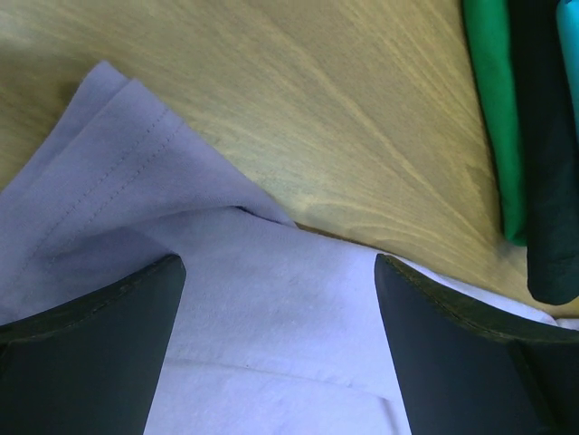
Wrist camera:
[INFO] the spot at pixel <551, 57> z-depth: 177 millimeters.
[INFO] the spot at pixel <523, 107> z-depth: 203 millimeters.
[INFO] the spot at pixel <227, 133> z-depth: 146 millimeters.
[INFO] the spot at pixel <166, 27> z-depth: 122 millimeters.
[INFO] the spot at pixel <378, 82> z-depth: 177 millimeters.
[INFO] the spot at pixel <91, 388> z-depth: 82 millimeters.
